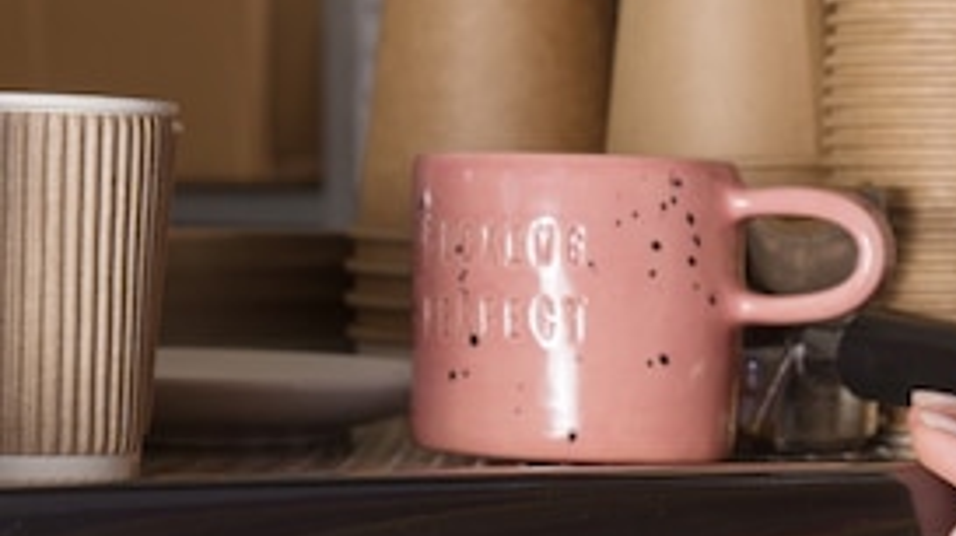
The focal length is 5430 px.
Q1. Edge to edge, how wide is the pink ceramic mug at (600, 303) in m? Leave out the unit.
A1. 0.08

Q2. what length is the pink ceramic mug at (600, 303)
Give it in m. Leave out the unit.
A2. 0.12

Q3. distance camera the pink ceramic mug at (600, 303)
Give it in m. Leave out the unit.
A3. 1.33

